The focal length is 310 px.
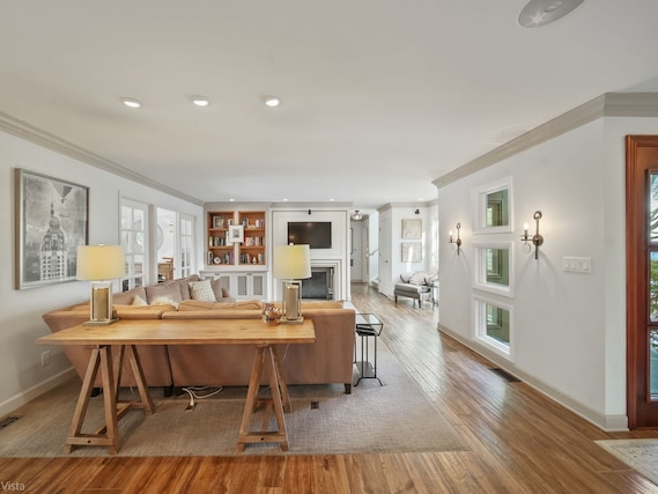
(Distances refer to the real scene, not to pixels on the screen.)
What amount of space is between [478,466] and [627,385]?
1.38 metres

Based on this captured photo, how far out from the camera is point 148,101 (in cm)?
220

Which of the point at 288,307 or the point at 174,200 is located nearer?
the point at 288,307

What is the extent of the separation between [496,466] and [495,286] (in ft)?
7.26

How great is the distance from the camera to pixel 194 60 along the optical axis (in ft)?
5.72

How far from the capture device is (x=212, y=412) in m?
2.55

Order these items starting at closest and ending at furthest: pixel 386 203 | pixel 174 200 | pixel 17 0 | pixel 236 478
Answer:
pixel 17 0 → pixel 236 478 → pixel 174 200 → pixel 386 203

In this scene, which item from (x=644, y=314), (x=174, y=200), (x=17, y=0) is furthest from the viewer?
(x=174, y=200)

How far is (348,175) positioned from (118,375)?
370cm

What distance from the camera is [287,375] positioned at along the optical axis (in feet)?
9.45

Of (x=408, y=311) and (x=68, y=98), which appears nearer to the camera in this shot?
(x=68, y=98)

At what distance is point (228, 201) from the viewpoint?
7330 millimetres

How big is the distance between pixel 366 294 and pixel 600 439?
6654 millimetres

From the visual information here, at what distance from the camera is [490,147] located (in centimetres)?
349

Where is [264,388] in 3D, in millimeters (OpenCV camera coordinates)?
(-633, 1363, 2967)

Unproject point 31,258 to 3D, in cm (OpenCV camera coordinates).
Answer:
(-268, 10, 266)

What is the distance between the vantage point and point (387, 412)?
2617 mm

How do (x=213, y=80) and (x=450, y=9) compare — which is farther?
(x=213, y=80)

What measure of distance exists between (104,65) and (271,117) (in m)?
1.14

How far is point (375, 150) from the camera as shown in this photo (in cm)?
350

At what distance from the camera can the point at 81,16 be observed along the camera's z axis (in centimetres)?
138

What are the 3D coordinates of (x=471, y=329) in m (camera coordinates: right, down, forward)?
(1.88, 1.10, 4.24)

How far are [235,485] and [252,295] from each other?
5.65 metres
